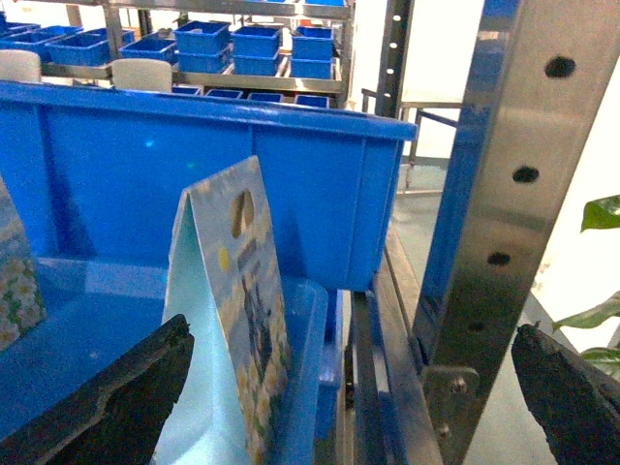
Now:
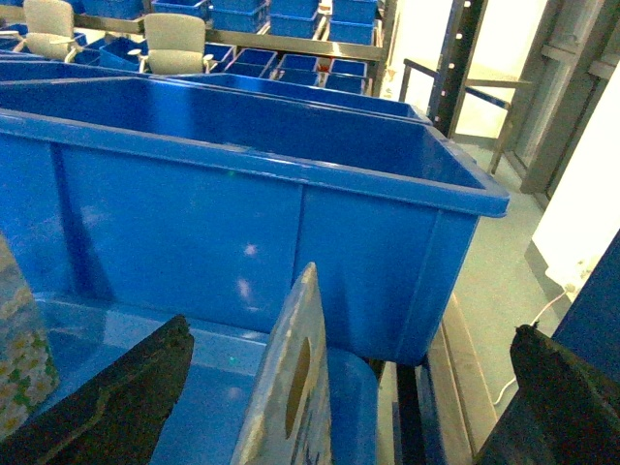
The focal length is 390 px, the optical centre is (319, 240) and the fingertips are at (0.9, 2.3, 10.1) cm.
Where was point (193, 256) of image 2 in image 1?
[164, 204]
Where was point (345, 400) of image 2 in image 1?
[301, 316]
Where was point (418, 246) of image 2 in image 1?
[351, 175]
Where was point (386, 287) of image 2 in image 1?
[329, 214]
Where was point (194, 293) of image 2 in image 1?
[167, 237]
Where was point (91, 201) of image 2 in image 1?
[72, 157]
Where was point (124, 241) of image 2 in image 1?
[102, 194]
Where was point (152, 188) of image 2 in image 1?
[125, 141]
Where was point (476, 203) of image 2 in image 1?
[391, 130]
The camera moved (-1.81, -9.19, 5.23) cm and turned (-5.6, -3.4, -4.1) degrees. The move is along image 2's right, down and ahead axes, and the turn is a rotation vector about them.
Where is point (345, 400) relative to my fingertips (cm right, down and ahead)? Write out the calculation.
Match in image 1: (301, 316)
Lens distortion: small
With the camera's turn undone = (301, 316) rotated by (5.6, 3.4, 4.1) degrees = (320, 276)
Parallax in y = 276 − 400 = -124 px
Pixels from centre = 276 − 240 = 36 px
Depth = (focal length × move down − pixels from centre × move ahead) / parallax = (390 × (-9.19) − 36 × 5.23) / (-124) = (-3584.1 − 188.28) / (-124) = -3772.38 / (-124) = 30.4 cm
Right of the camera = (x − centre x) × depth / focal length = (345 − 319) × 30.4 / 390 = 2.0 cm
Down from the camera = (y − centre y) × depth / focal length = (400 − 240) × 30.4 / 390 = 12.5 cm
From the fingertips = (right, down, depth) − fingertips = (2.0, 12.5, 30.4) − (0.9, 2.3, 10.1) = (1.1, 10.2, 20.3) cm
Is that point where the fingertips would close? no
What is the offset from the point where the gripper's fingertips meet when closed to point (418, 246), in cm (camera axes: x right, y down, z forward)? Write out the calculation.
Match in image 1: (351, 175)
Lens distortion: small
With the camera's turn undone = (351, 175) rotated by (5.6, 3.4, 4.1) degrees = (381, 138)
Parallax in y = 138 − 246 = -108 px
Pixels from centre = 138 − 240 = -102 px
Depth = (focal length × move down − pixels from centre × move ahead) / parallax = (390 × (-9.19) − (-102) × 5.23) / (-108) = (-3584.1 − (-533.46)) / (-108) = -3050.64 / (-108) = 28.2 cm
Right of the camera = (x − centre x) × depth / focal length = (418 − 319) × 28.2 / 390 = 7.2 cm
Down from the camera = (y − centre y) × depth / focal length = (246 − 240) × 28.2 / 390 = 0.4 cm
From the fingertips = (right, down, depth) − fingertips = (7.2, 0.4, 28.2) − (0.9, 2.3, 10.1) = (6.3, -1.9, 18.1) cm
Is that point where the fingertips would close? no
